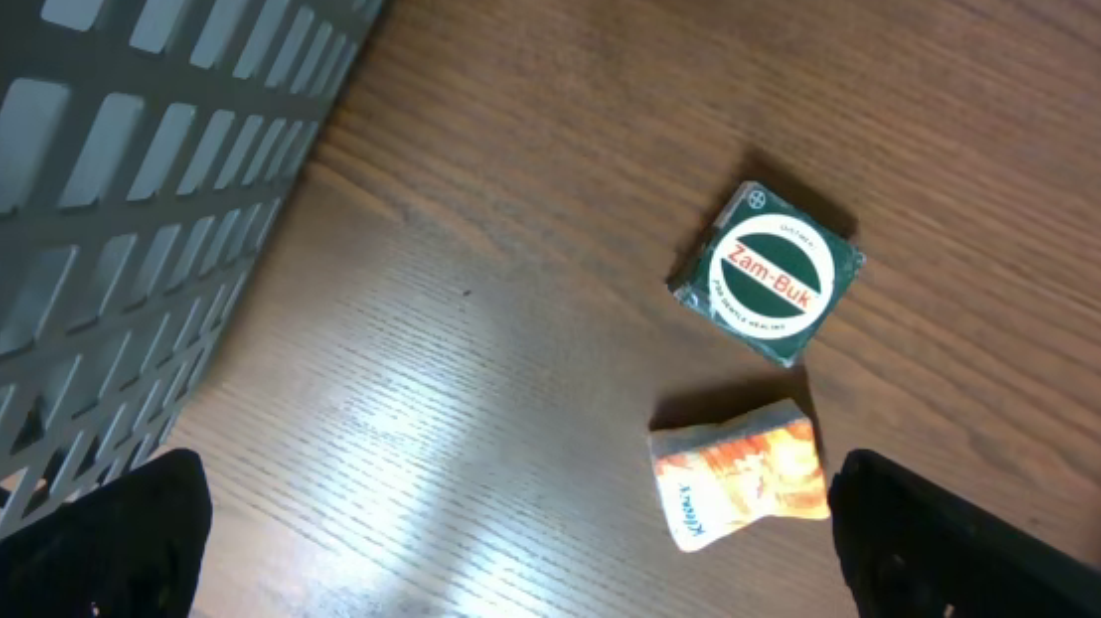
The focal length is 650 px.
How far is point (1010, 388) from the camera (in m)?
0.31
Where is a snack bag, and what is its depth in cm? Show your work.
Position in the image: (736, 467)
Edge pixels: (661, 494), (817, 456)
Size in pixels = sqrt((817 - 661)^2 + (494 - 456)^2) = 161 px
Physical size: about 7.2 cm
Depth = focal length * physical size / size in pixels = 650 * 7.2 / 161 = 29.1 cm
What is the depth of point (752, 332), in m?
0.29
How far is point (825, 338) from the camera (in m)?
0.31
